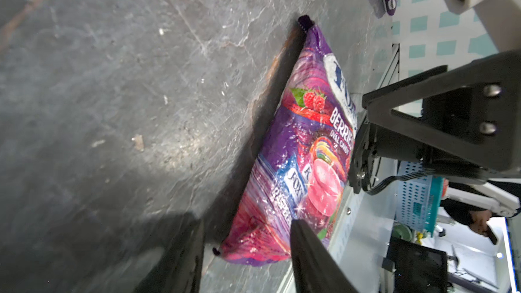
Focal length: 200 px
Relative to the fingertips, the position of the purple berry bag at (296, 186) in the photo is higher.
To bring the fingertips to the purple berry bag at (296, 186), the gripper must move 0.031m right, 0.005m up and 0.024m forward.
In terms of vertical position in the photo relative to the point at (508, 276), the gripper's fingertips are further up.
